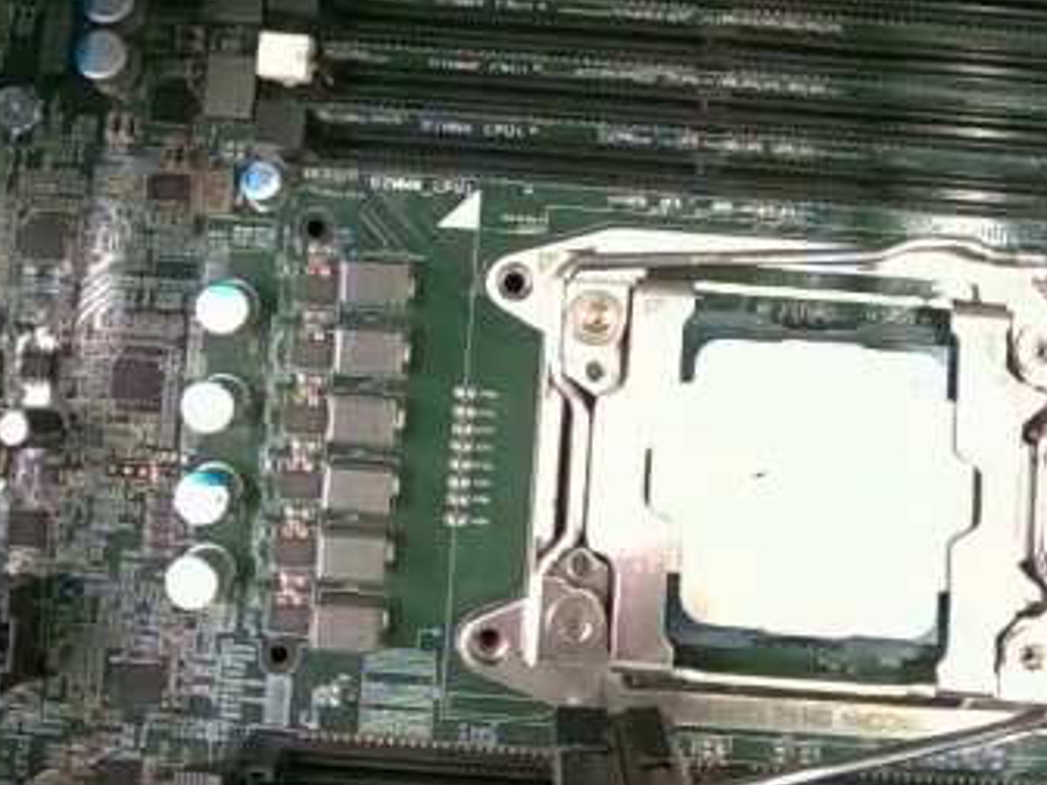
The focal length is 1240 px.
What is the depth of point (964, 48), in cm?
19.7
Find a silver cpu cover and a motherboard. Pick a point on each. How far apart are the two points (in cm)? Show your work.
Silver cpu cover: at (752, 478), depth ≈ 18.4 cm
Motherboard: at (462, 316), depth ≈ 19.4 cm
Offset across the image ≈ 5.0 cm
Depth offset = 19.4 − 18.4 = 1.0 cm
Total distance = √(offset across the image² + depth offset²) = √(5.0² + 1.0²) = 5.1 cm
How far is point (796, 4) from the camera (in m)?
0.20
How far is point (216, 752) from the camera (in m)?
0.19
